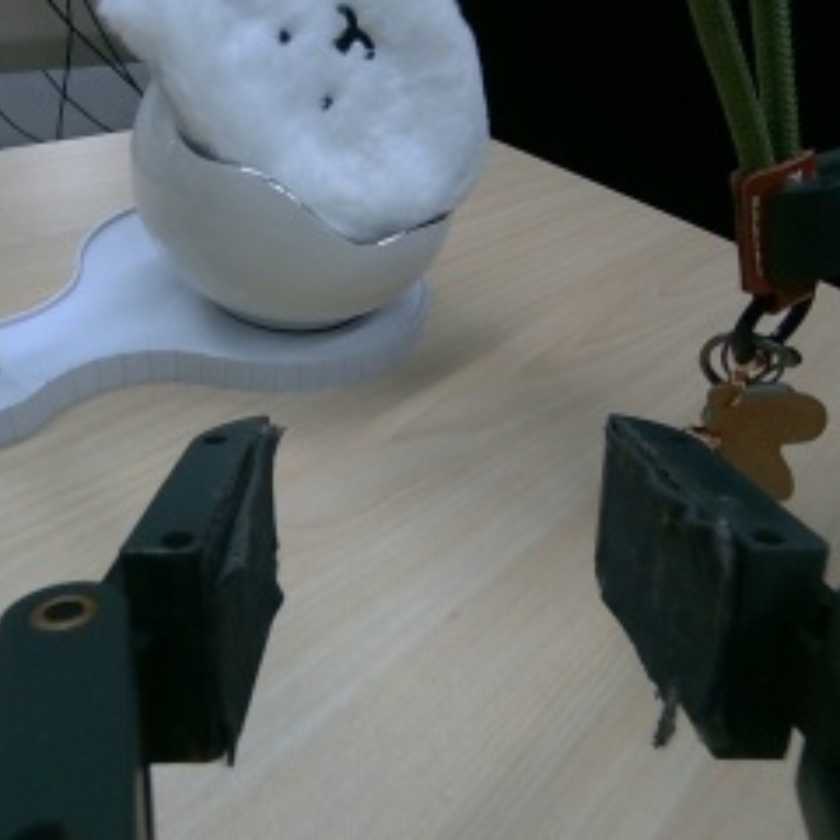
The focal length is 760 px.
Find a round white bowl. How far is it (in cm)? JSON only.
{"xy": [250, 246], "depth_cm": 27.6}
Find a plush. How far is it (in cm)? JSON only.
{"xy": [323, 89], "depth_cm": 28.9}
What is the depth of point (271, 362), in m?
0.309
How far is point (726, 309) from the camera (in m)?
0.444
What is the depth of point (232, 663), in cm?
7.8
